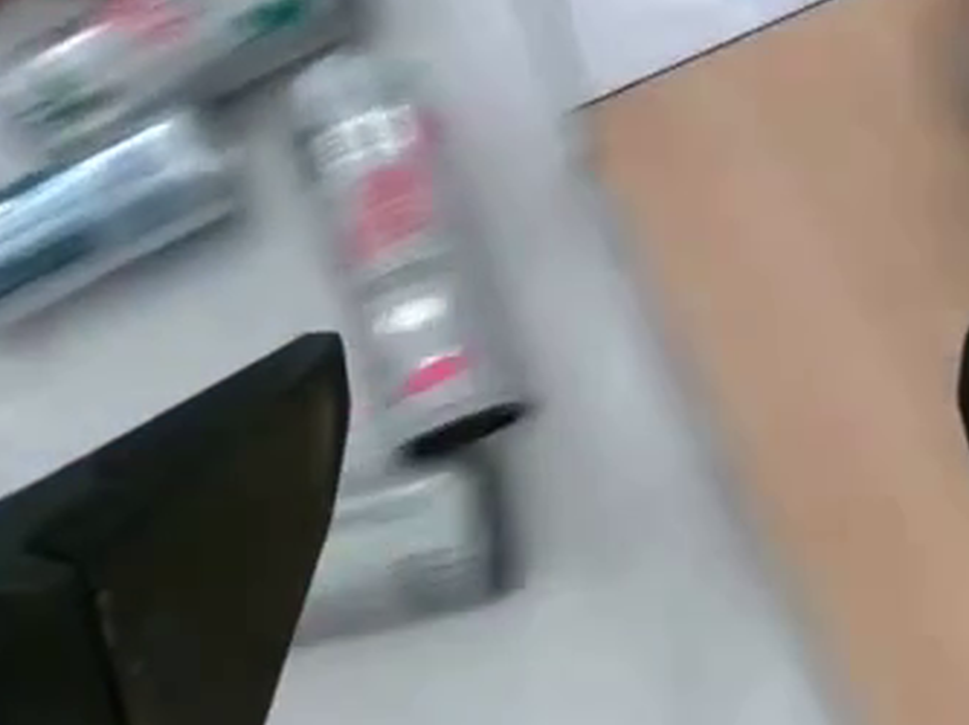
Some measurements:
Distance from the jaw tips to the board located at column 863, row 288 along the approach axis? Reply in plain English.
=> The axial distance from the jaws to the board located at column 863, row 288 is 20.9 centimetres.
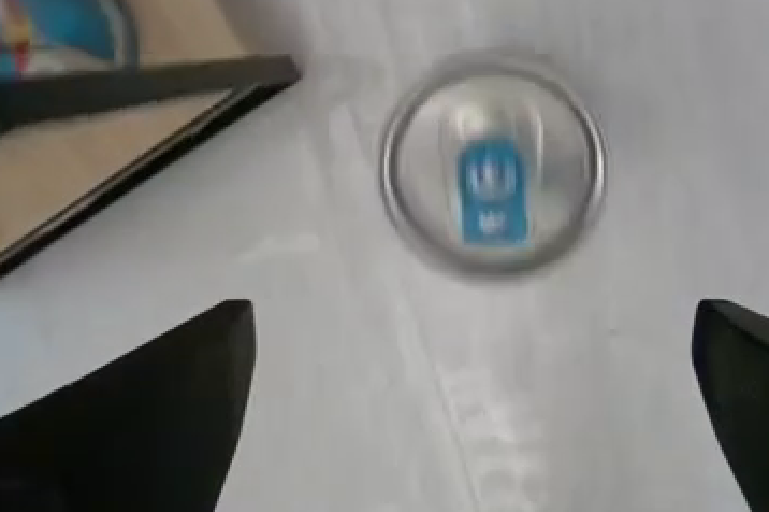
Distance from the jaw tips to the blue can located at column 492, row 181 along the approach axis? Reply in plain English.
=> The axial distance from the jaws to the blue can located at column 492, row 181 is 17.8 centimetres.
